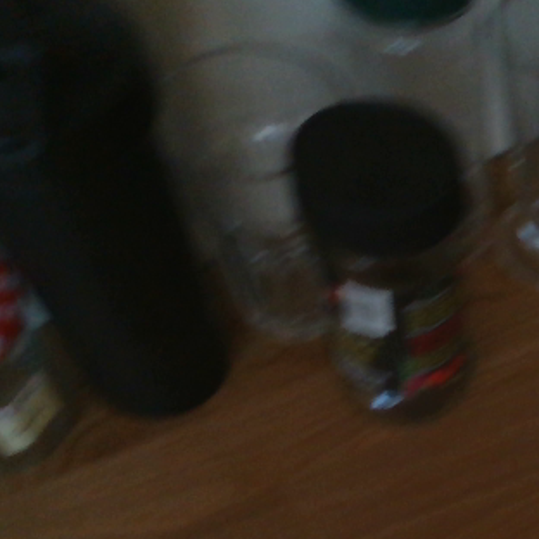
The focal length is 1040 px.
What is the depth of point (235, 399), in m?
0.502
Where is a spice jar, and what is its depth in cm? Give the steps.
Position in the image: (382, 194)
Endpoints: (328, 272), (458, 244)
Span in the image = √((458 - 328)² + (272 - 244)²) = 133 px
Actual span ≈ 4.9 cm
Distance = focal length · actual span / span in the image = 1040 · 4.9 / 133 = 38.3 cm
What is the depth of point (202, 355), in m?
0.476
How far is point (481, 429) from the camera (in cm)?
49.2
